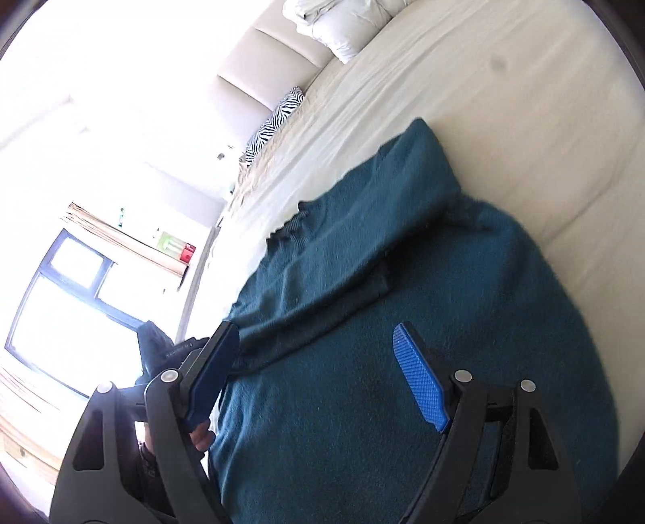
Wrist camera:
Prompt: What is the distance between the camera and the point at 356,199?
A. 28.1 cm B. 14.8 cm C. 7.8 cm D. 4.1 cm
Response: A.

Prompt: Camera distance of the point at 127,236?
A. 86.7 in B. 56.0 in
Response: A.

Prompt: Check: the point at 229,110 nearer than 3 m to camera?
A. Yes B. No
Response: A.

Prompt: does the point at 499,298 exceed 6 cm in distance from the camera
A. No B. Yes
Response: B.

